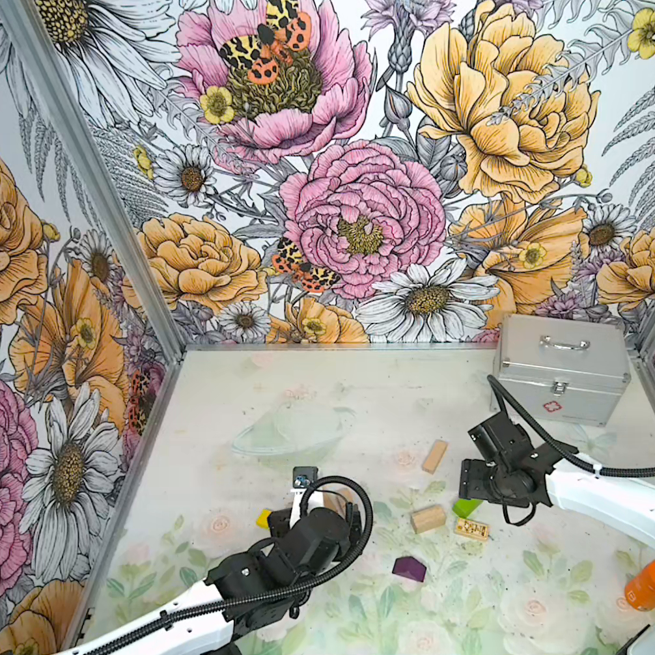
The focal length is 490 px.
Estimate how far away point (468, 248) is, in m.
1.064
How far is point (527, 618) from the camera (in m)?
0.834
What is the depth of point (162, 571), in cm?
88.7
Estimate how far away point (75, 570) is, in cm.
88.3
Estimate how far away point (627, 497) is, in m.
0.540
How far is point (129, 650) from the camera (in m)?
0.477
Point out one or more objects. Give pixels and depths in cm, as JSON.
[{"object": "wide plain wood block", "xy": [425, 517], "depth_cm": 92.0}, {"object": "purple wood block", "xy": [411, 568], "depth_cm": 87.7}]
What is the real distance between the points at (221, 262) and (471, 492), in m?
0.731
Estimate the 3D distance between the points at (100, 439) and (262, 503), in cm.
33.8
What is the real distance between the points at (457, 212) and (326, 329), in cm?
43.2
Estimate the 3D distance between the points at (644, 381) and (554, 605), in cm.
62.1
